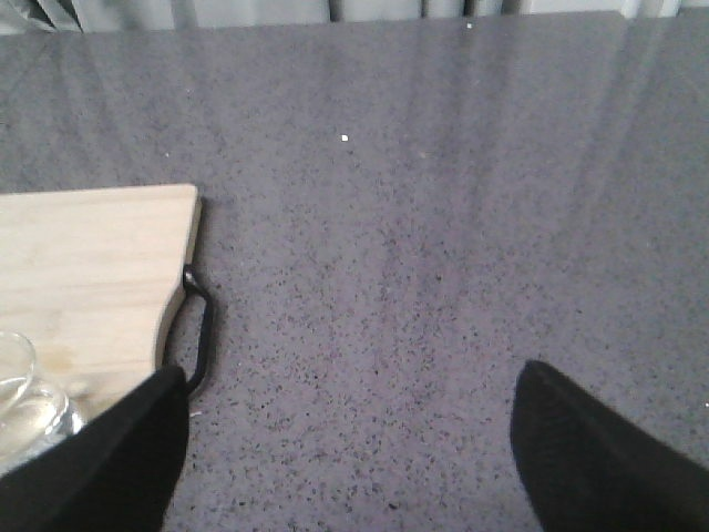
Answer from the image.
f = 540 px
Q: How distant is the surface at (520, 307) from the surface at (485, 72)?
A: Roughly 12.2 inches.
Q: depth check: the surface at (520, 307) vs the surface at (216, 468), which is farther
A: The surface at (520, 307).
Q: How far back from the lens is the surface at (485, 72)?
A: 22.1 inches.
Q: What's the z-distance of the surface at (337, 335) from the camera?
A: Roughly 13.0 inches from the viewpoint.
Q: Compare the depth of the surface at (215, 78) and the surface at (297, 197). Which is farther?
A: The surface at (215, 78) is further away.
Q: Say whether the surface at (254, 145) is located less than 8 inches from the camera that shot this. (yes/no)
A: No
